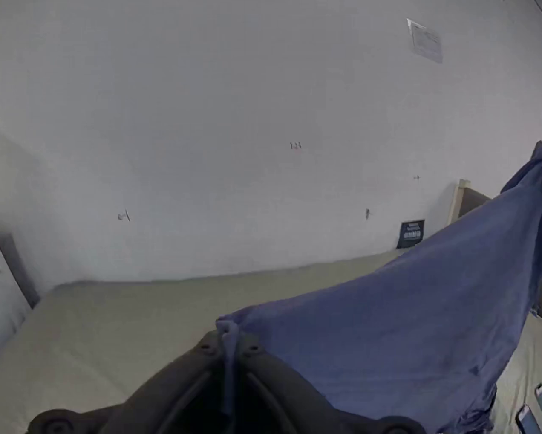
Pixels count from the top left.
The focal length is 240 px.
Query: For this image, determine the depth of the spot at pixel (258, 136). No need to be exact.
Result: Looks like 0.78 m.
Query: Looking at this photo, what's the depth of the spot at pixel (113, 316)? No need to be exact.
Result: 0.64 m, roughly.
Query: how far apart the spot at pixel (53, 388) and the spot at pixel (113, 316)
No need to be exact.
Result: I'd say 0.32 m.
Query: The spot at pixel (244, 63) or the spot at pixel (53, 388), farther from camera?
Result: The spot at pixel (244, 63) is further away.
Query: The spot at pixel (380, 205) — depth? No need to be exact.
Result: Somewhere near 1.01 m.
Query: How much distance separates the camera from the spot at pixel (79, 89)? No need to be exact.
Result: I'd say 0.55 m.
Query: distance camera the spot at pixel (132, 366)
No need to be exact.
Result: The spot at pixel (132, 366) sits about 0.48 m away.
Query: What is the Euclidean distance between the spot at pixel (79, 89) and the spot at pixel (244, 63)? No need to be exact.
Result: Estimated: 0.56 m.
